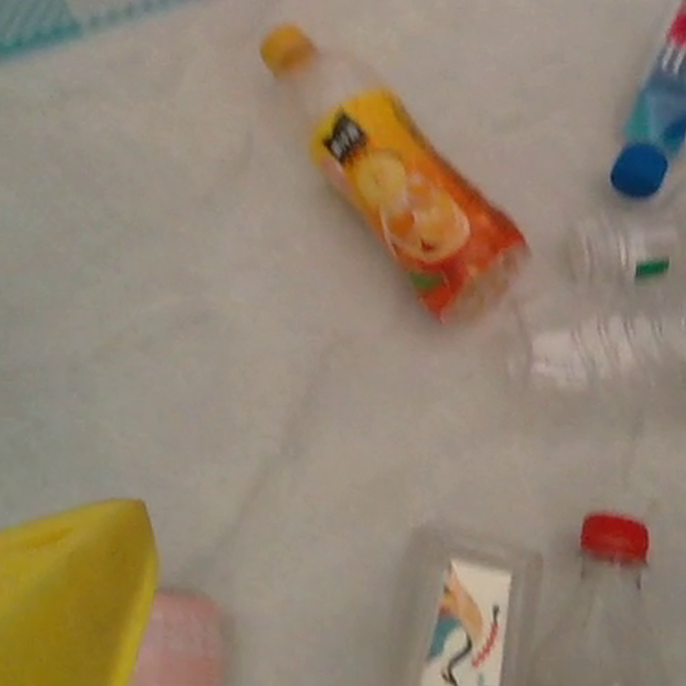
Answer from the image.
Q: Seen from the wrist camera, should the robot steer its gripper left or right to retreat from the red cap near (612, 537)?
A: left
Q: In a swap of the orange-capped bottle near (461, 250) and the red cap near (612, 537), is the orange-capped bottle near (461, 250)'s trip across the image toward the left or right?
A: right
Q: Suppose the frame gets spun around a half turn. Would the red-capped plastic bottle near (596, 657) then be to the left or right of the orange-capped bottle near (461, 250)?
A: left
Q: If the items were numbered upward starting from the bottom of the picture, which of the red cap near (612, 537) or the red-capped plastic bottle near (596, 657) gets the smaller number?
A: the red-capped plastic bottle
